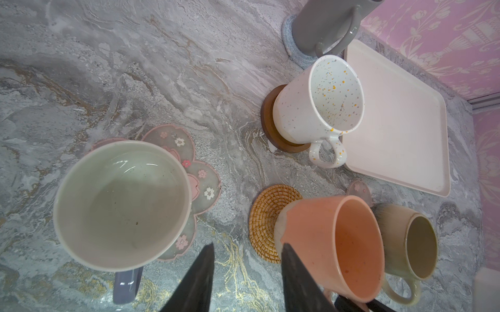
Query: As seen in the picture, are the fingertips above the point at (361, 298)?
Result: yes
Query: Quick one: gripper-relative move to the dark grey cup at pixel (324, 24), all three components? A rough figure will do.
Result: right by 12 cm, up by 13 cm and forward by 26 cm
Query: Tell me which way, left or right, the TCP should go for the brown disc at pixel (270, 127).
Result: right
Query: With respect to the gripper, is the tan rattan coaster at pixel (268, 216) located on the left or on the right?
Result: right
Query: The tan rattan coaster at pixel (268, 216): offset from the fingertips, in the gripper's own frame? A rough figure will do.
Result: right by 3 cm, down by 11 cm and forward by 13 cm
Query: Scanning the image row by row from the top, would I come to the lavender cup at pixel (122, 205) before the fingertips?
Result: yes
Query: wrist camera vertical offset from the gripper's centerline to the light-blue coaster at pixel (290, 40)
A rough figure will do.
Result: up by 12 cm
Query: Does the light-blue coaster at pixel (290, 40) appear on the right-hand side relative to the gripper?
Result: yes
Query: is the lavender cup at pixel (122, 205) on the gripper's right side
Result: no
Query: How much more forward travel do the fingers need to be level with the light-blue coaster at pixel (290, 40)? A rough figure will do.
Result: approx. 31 cm
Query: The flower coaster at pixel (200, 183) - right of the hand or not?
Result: no
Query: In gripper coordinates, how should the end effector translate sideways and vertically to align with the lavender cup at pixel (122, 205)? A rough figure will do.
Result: left by 14 cm and down by 5 cm
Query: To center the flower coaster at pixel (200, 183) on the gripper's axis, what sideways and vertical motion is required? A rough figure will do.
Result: left by 6 cm and down by 5 cm
